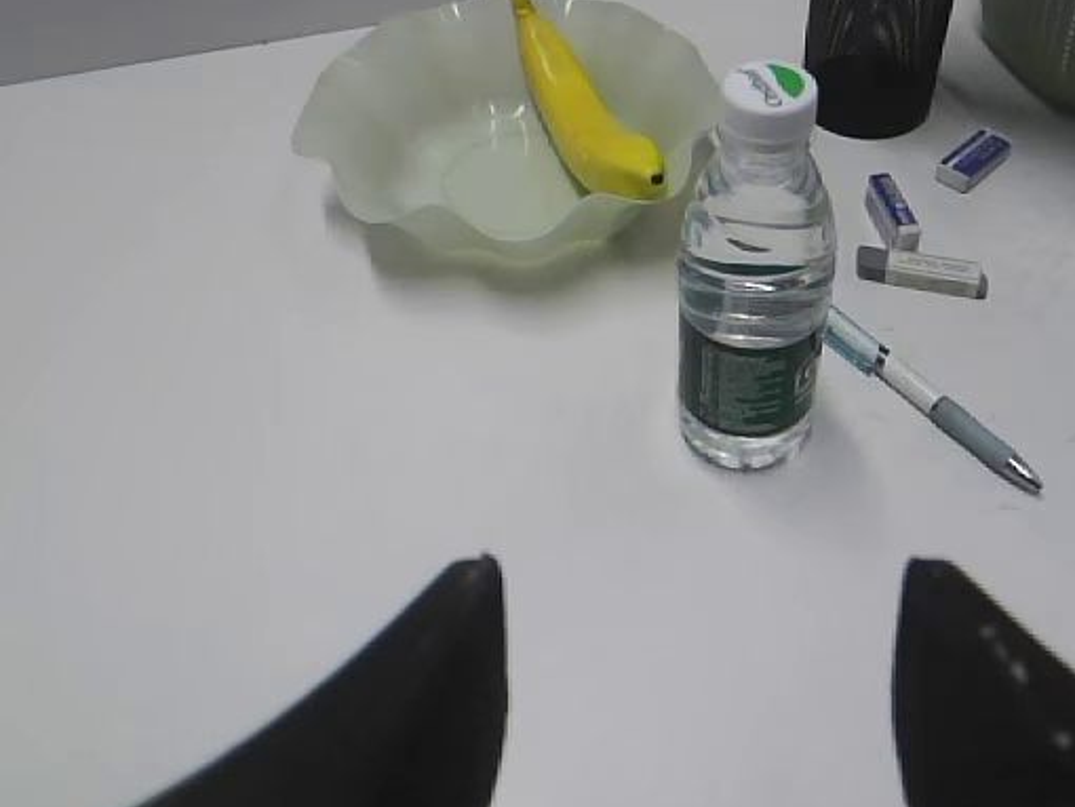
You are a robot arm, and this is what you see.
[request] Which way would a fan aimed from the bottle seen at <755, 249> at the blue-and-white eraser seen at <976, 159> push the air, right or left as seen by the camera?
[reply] Right.
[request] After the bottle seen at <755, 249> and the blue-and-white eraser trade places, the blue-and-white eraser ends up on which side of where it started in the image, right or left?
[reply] Left.
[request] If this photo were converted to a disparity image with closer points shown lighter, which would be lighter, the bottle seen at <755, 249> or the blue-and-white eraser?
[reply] The bottle.
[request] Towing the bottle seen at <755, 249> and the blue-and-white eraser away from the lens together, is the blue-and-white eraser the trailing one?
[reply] No.
